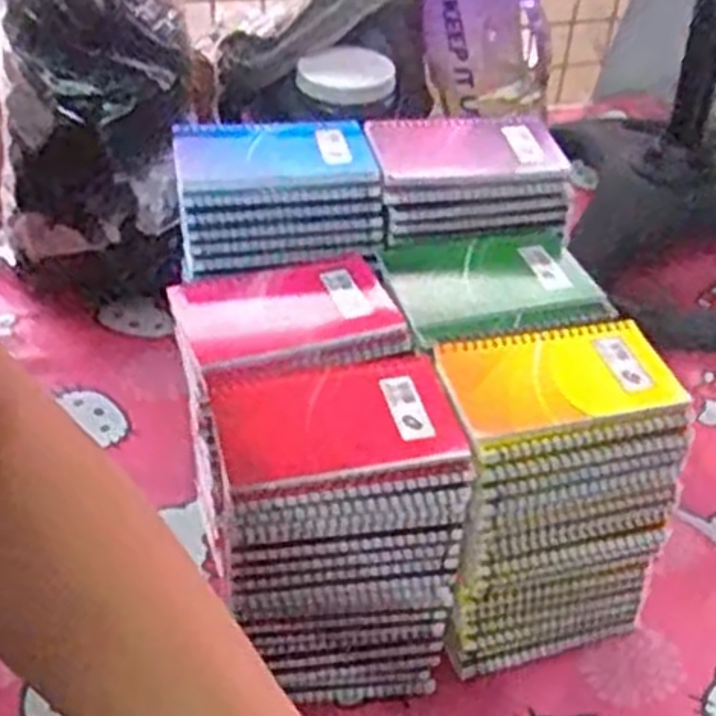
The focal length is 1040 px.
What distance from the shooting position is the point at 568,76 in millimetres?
1309

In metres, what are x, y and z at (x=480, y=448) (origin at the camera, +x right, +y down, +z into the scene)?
(0.067, 0.050, 0.566)

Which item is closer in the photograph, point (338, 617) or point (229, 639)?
point (229, 639)

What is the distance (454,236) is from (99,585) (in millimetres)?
408

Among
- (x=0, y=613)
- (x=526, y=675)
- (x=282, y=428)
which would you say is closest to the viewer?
(x=0, y=613)

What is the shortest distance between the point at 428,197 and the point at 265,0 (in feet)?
1.714

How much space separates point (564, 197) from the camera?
2.342 ft

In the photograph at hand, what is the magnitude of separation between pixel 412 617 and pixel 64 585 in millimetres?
294

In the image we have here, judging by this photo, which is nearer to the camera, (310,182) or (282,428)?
(282,428)

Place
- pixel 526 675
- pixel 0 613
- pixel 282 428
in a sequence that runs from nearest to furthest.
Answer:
pixel 0 613 → pixel 282 428 → pixel 526 675

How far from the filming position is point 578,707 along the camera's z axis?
651 millimetres

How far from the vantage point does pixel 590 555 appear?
0.645 metres

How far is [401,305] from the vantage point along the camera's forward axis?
682 millimetres

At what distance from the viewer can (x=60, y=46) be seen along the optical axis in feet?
2.684

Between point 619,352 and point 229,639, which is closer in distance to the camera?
point 229,639

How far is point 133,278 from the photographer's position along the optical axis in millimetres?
933

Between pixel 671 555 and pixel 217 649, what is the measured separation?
455 millimetres

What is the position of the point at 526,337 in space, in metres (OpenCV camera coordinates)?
(0.105, -0.012, 0.644)

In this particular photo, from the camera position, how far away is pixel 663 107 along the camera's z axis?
1.291 meters

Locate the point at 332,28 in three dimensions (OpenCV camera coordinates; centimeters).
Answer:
(-2.4, -32.3, 102.8)

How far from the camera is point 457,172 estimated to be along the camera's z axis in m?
0.704

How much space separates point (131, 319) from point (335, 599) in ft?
1.380

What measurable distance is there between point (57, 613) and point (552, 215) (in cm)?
46.5
